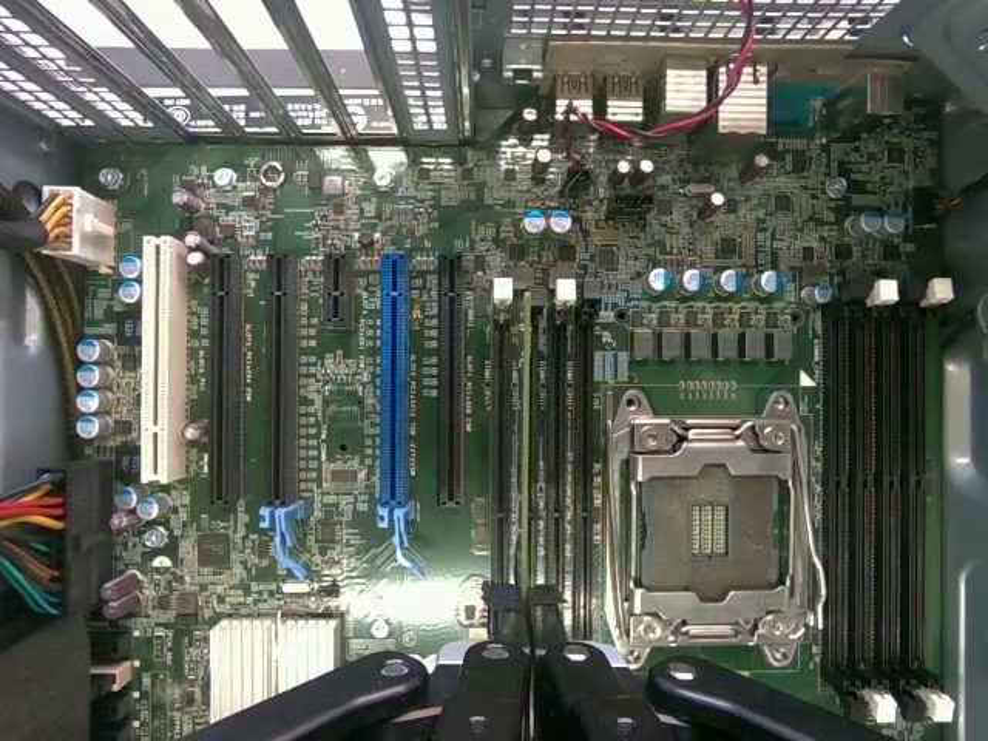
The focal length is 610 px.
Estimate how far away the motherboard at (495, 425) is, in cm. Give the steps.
Real size ≈ 31.4 cm
Opposite edges: (85, 437), (937, 414)
Apparent size = √((937 − 85)² + (437 − 414)²) = 852 px
Distance from the camera = focal length × real size / apparent size = 610 × 31.4 / 852 = 22.5 cm
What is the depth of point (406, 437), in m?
0.222
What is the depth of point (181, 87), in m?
0.184
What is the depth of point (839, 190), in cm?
22.7
